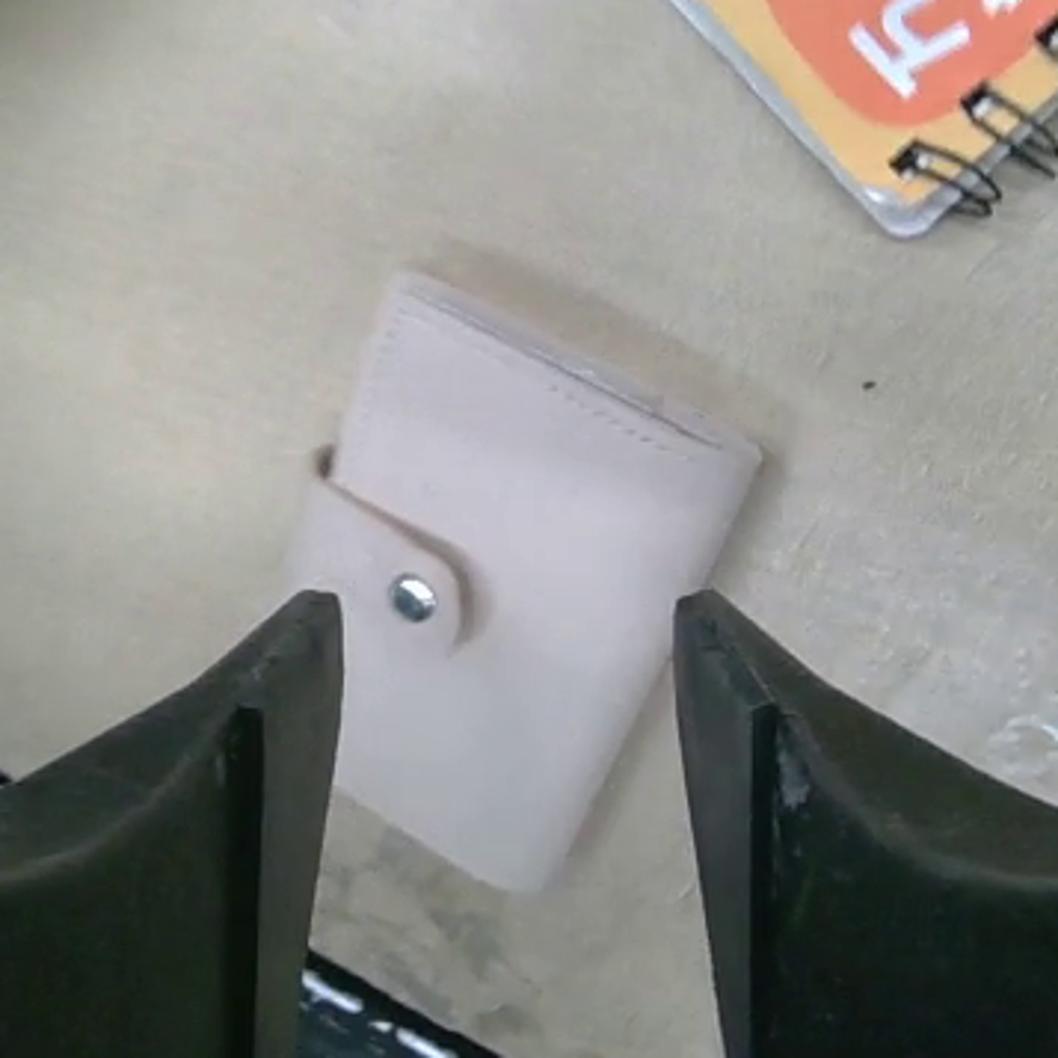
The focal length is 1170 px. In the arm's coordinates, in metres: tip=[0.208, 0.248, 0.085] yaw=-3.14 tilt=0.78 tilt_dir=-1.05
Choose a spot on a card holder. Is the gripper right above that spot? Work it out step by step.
Card holder: at (514, 508)
Going straight down, the gripper lands at: (660, 514)
Offset right in the picture: about -0.028 m
Offset up in the picture: about -0.001 m
Picture right, in the arm's axes = (cos(yaw), sin(yaw)) = (cos(-3.14), sin(-3.14)) = (-1.000, -0.002)
Picture up, in the arm's axes = (-sin(yaw), cos(yaw)) = (0.002, -1.000)
Move = offset right * picture right + offset up * picture up = -0.028 * (-1.000, -0.002) + (-0.001) * (0.002, -1.000) = (0.028, 0.001) m
Goal = tip + move = (0.208, 0.248) + (0.028, 0.001) = (0.236, 0.249) m
Length of the move = sqrt(0.028^2 + 0.001^2) = 0.028 m
Lined up (within 0.02 m)? 0.028 >= 0.02, so no
